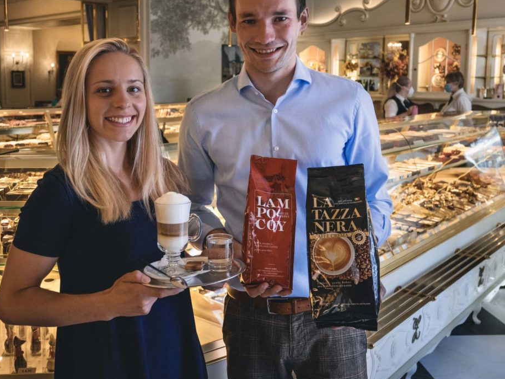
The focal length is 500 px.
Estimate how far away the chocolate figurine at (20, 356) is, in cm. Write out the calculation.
Opposite edges: (16, 335), (17, 372)
Physical span ≈ 13.6 cm
Span in the image = √((17 - 16)² + (372 - 335)²) = 37 px
Depth = focal length · physical span / span in the image = 500 · 13.6 / 37 = 183.8 cm
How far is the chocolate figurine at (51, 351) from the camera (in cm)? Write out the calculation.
Opposite edges: (52, 334), (49, 372)
Physical span ≈ 14.5 cm
Span in the image = √((52 - 49)² + (372 - 334)²) = 38 px
Depth = focal length · physical span / span in the image = 500 · 14.5 / 38 = 190.8 cm
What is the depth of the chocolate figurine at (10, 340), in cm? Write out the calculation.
Opposite edges: (10, 325), (8, 356)
Physical span ≈ 11.8 cm
Span in the image = √((10 - 8)² + (356 - 325)²) = 31 px
Depth = focal length · physical span / span in the image = 500 · 11.8 / 31 = 190.3 cm
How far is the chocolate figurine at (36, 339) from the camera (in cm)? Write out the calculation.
Opposite edges: (36, 326), (35, 355)
Physical span ≈ 11.2 cm
Span in the image = √((36 - 35)² + (355 - 326)²) = 29 px
Depth = focal length · physical span / span in the image = 500 · 11.2 / 29 = 193.1 cm
